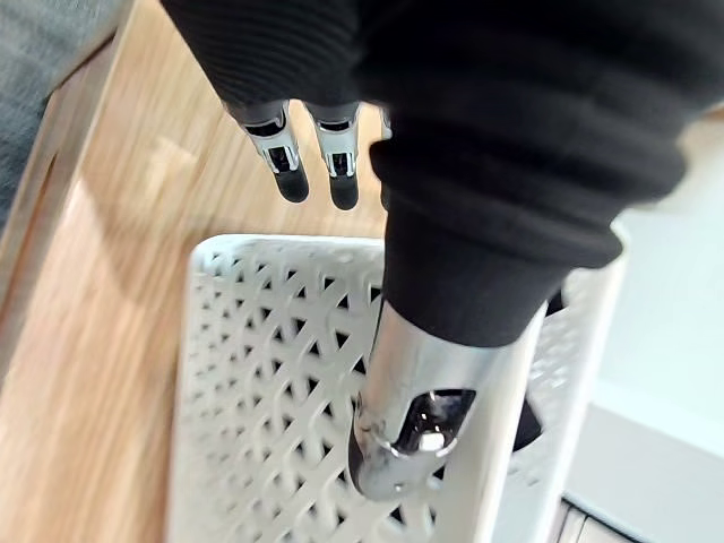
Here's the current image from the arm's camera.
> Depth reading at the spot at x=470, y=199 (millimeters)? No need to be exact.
About 47 mm.
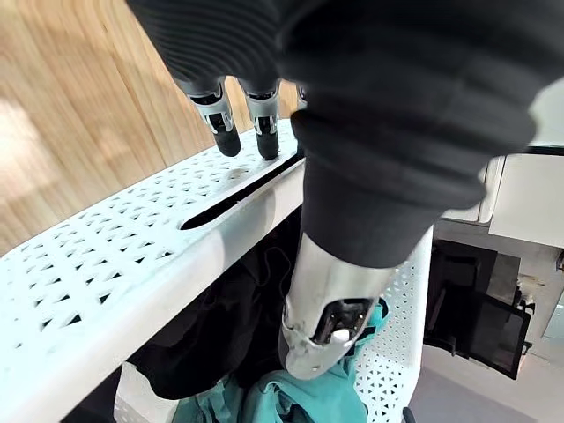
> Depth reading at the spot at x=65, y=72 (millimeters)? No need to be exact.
About 133 mm.
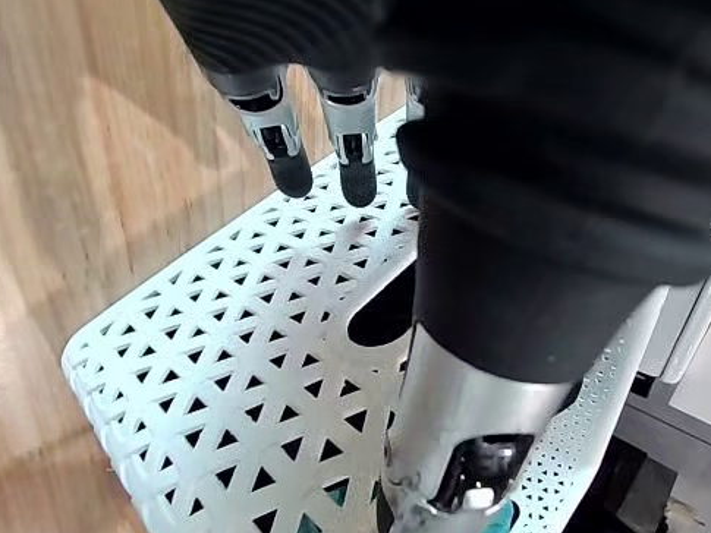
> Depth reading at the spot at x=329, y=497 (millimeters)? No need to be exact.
About 110 mm.
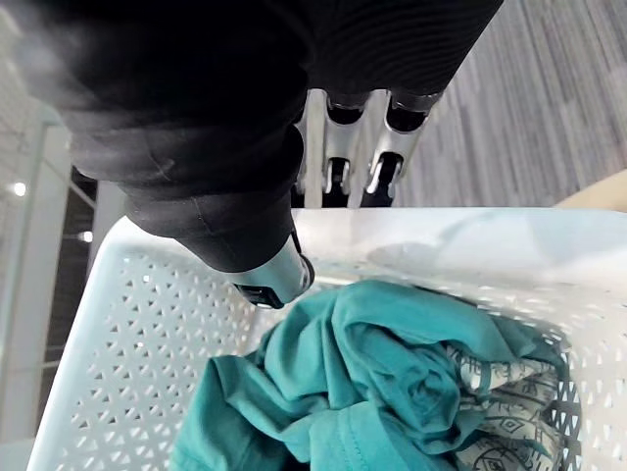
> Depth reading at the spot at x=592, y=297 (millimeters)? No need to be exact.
About 96 mm.
